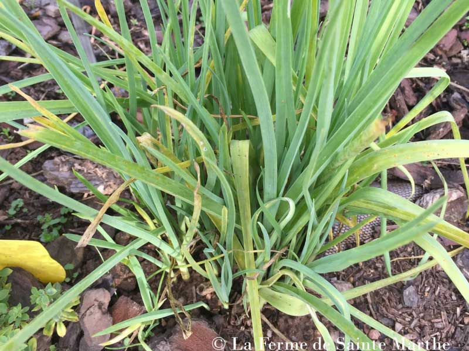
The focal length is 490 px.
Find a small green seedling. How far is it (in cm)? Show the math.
Position in the image: (46, 301)
Edges: (33, 286), (66, 331)
Apparent size = sqrt((66 - 33)^2 + (331 - 286)^2) = 56 px
Actual size: about 4.4 cm
Distance = focal length * actual size / apparent size = 490 * 4.4 / 56 = 38.5 cm
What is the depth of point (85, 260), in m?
0.461
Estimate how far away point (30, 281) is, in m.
0.423
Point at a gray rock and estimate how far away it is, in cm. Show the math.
Position in the image: (84, 168)
Edges: (42, 167), (121, 182)
Apparent size = sqrt((121 - 42)^2 + (182 - 167)^2) = 80 px
Actual size: about 8.1 cm
Distance = focal length * actual size / apparent size = 490 * 8.1 / 80 = 49.6 cm
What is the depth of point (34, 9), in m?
0.657
